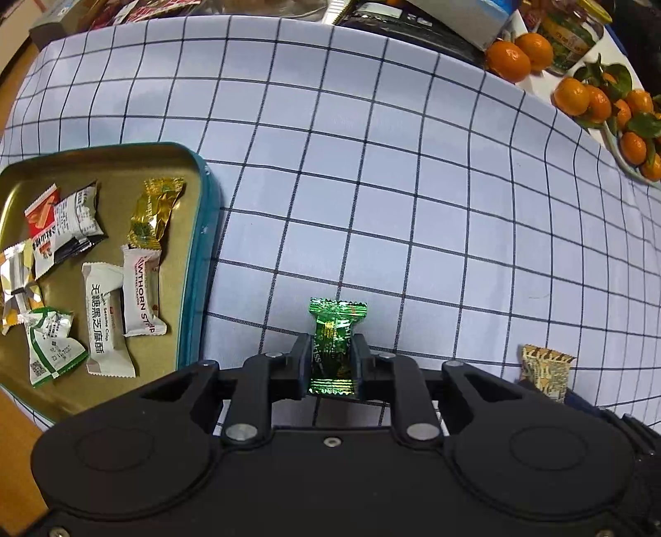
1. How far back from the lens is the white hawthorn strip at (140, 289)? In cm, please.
About 16.7 cm from the camera.
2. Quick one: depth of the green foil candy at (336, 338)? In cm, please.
About 14.9 cm.
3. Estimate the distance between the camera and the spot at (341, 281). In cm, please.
About 19.2 cm.
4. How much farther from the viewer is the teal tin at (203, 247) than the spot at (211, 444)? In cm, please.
by 11.4 cm
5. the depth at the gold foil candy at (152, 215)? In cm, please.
Estimated at 17.2 cm.
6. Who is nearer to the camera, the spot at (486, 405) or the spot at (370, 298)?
The spot at (486, 405) is nearer the lens.
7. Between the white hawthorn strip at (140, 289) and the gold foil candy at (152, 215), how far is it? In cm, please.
About 4.8 cm.
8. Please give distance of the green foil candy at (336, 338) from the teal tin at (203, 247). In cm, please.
I'd say 9.1 cm.
